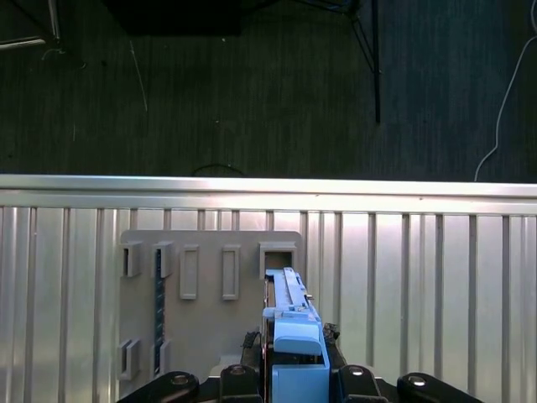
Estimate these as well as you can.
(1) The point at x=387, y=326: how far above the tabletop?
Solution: Around 0 mm
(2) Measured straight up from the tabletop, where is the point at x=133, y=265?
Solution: Around 25 mm
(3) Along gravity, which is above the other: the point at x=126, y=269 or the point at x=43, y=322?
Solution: The point at x=126, y=269
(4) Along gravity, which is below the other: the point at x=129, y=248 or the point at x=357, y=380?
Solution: The point at x=129, y=248
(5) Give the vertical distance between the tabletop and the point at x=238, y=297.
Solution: Around 16 mm
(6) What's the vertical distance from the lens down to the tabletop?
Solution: Around 385 mm
